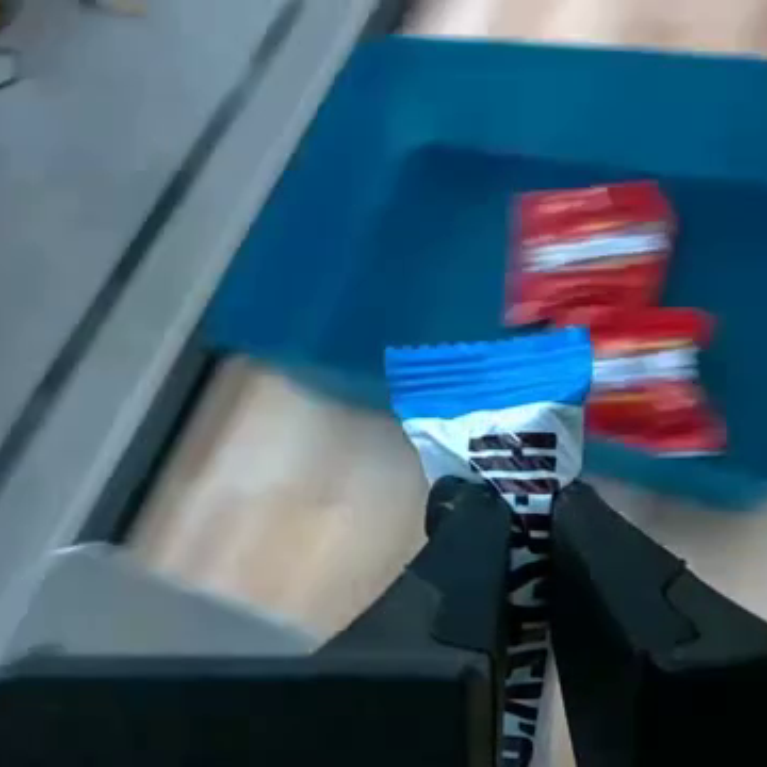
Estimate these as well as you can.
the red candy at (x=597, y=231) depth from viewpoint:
0.335 m.
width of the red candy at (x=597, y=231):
0.075 m.
